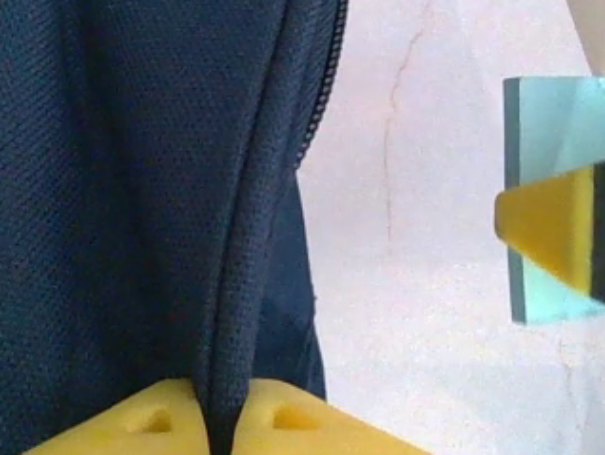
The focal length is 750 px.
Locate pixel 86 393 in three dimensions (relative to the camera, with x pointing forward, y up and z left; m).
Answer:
(0.101, -0.022, 0.029)

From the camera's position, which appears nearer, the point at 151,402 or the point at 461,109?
the point at 151,402

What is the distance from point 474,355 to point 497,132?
0.480 ft

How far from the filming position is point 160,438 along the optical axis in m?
0.08

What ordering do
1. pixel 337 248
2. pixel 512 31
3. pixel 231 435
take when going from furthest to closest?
pixel 512 31 > pixel 337 248 > pixel 231 435

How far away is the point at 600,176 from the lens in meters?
0.21

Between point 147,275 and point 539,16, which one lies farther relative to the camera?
point 539,16

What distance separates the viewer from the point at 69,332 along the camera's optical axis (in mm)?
100

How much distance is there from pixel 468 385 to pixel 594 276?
0.23 meters

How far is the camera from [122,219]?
0.10 metres

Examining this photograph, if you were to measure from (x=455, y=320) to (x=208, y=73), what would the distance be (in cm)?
36.0

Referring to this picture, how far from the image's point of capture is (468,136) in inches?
18.37

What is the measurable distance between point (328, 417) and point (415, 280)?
32.8 cm

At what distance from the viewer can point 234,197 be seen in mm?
82

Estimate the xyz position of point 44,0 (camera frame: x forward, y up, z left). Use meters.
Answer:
(0.097, 0.031, 0.035)

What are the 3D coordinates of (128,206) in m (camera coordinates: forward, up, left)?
(0.098, 0.003, 0.023)

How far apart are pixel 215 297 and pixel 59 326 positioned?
0.03 metres

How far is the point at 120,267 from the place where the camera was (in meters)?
0.10

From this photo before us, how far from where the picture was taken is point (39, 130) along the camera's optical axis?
0.10 m

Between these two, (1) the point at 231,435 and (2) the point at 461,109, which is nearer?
(1) the point at 231,435

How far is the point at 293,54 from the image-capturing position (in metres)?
0.09

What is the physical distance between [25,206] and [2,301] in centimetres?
1.3

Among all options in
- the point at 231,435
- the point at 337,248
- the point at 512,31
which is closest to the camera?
the point at 231,435
